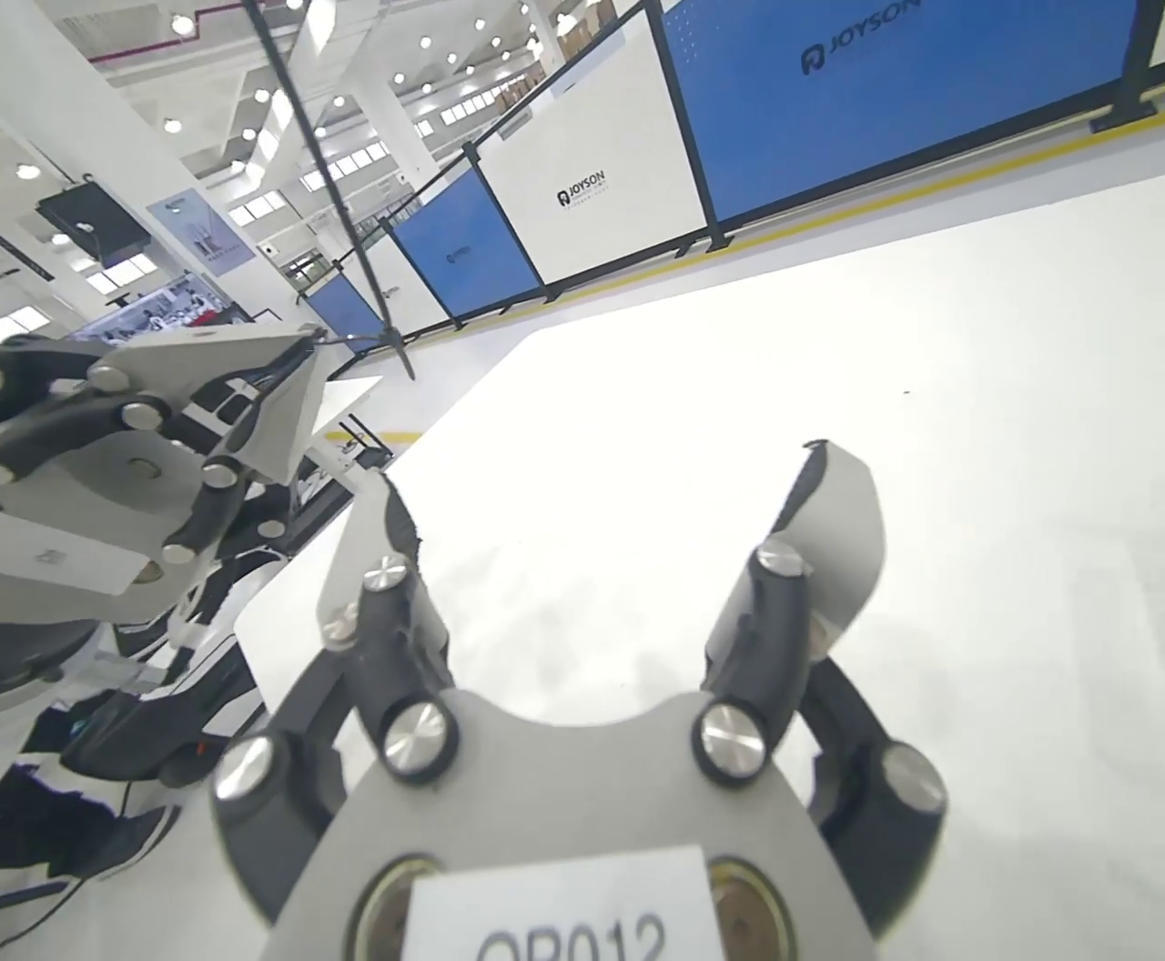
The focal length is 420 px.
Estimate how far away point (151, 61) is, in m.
3.444
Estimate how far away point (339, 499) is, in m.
2.056
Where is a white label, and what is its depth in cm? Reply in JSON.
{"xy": [644, 905], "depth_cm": 4.1}
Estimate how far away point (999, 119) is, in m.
1.488
